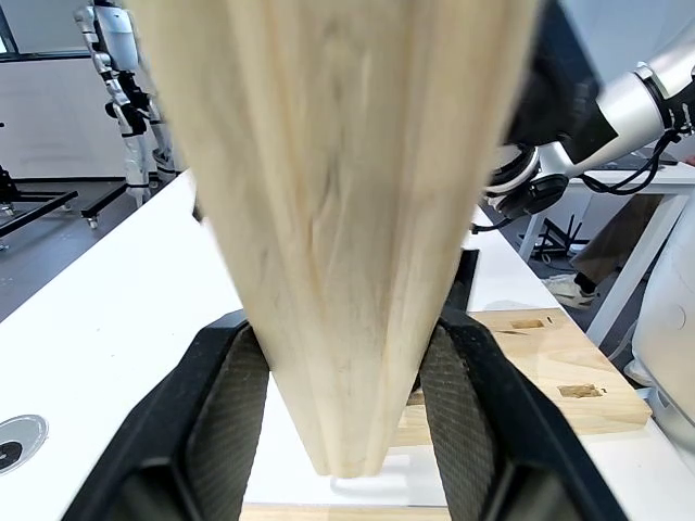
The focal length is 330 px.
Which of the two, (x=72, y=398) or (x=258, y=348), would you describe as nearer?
(x=258, y=348)

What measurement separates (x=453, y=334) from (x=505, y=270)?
18.71 inches

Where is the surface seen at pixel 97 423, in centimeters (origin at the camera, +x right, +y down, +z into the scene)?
(-22.4, 12.5, 29.5)

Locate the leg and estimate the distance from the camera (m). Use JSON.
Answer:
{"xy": [336, 217], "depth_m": 0.051}

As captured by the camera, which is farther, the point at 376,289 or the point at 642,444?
the point at 642,444

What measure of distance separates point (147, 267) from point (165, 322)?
5.62 inches

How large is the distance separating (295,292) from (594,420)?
33.5cm

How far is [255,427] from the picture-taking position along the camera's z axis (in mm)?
81

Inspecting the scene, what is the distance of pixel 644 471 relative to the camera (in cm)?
25.8

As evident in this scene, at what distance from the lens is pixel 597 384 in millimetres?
306

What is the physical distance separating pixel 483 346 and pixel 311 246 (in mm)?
42

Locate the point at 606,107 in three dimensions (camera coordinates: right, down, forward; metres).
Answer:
(0.221, -0.151, 0.281)

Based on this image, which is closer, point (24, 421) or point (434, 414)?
point (434, 414)

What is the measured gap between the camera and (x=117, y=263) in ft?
1.64

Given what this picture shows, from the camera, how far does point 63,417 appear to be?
29.8cm

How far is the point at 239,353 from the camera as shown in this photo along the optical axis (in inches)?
2.82

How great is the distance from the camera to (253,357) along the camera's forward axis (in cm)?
7.9

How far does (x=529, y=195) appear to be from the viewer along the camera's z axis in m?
0.30
